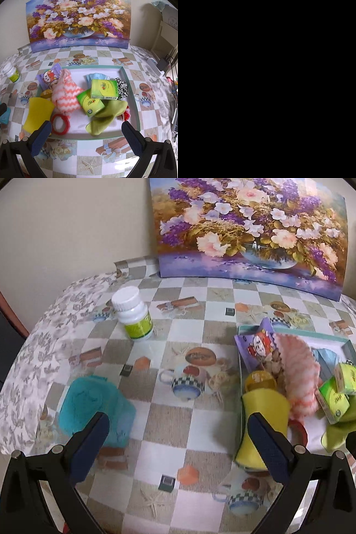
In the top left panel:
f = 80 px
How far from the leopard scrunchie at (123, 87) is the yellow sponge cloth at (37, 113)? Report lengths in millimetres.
Straight line: 252 millimetres.
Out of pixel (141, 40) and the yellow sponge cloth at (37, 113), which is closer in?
Looks like the yellow sponge cloth at (37, 113).
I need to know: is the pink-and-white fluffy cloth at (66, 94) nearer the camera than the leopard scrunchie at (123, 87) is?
Yes
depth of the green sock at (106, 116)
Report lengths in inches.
The camera is 7 inches from the green sock at (106, 116).
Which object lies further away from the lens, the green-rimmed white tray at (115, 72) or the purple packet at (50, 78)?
The green-rimmed white tray is further.
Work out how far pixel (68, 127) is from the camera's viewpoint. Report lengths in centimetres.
Depth: 19 centimetres.
